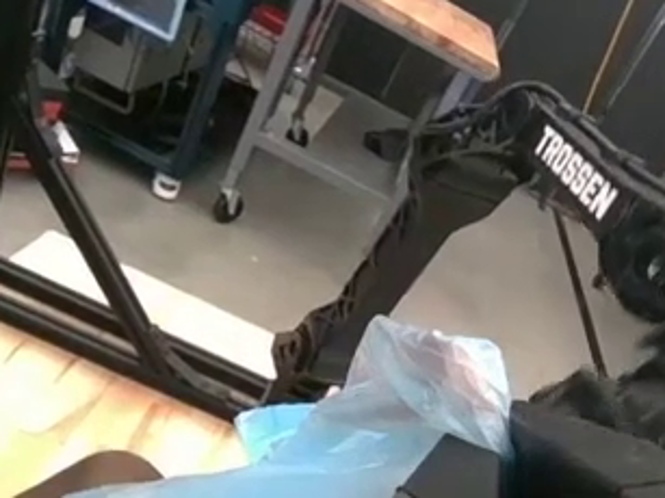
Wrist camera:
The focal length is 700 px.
<question>The blue cart at (x=154, y=11) and the surface at (x=256, y=354): distance? (in m) A rough figure will do. Answer in JSON.</question>
<answer>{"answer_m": 1.9}</answer>
<question>what is distance of the surface at (x=256, y=354) to the camera
(in m) A rough figure will do. Answer in JSON.</question>
<answer>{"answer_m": 0.9}</answer>
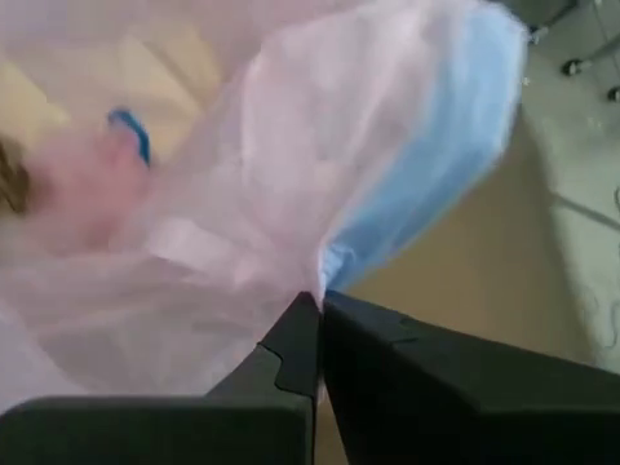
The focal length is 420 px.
<question>The surface at (x=592, y=234) and the surface at (x=599, y=106): distance? (in m) A rough figure will do. Answer in JSON.</question>
<answer>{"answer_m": 1.4}</answer>
<question>what is distance of the surface at (x=592, y=234) to the camera
(in m) A rough figure will do. Answer in JSON.</question>
<answer>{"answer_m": 2.4}</answer>
